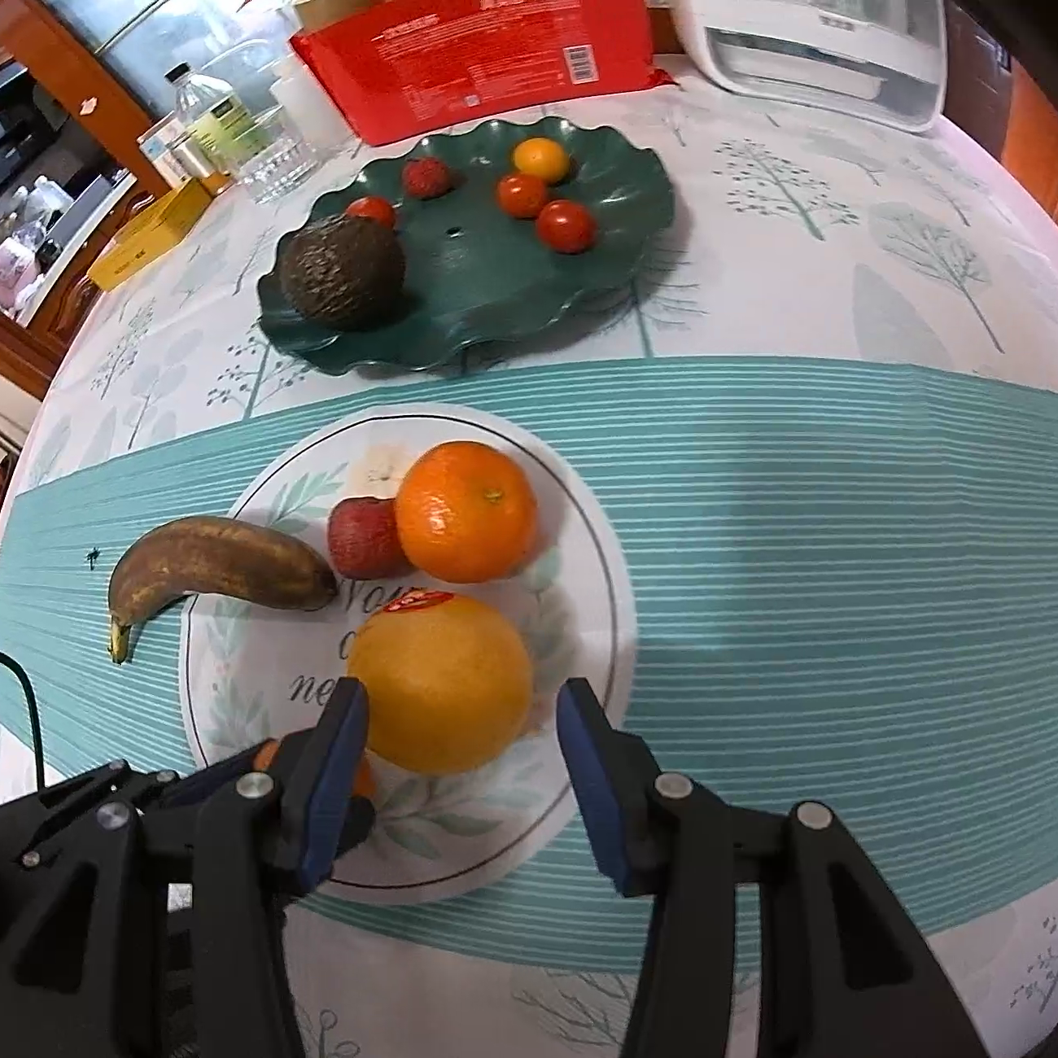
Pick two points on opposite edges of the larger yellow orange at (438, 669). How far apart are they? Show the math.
Physical size ~ 5.1 cm
Endpoints: (416, 591), (468, 769)
Apparent size = sqrt((468 - 416)**2 + (769 - 591)**2) = 185 px
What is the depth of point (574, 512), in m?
0.172
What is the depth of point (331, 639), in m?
0.189
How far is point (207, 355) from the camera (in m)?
0.295
